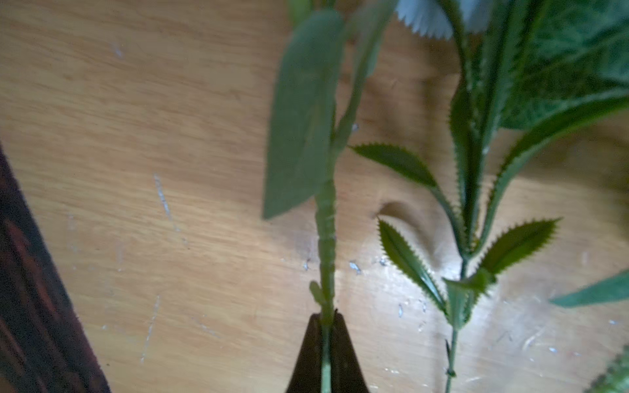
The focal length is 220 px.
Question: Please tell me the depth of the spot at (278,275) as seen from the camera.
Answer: 11.7 centimetres

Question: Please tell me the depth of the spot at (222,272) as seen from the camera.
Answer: 12.3 centimetres

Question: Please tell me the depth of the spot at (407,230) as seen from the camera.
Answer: 9.5 centimetres

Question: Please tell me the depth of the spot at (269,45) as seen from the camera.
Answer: 7.8 centimetres

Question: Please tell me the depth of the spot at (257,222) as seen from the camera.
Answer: 10.7 centimetres

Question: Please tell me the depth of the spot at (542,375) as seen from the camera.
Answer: 11.4 centimetres

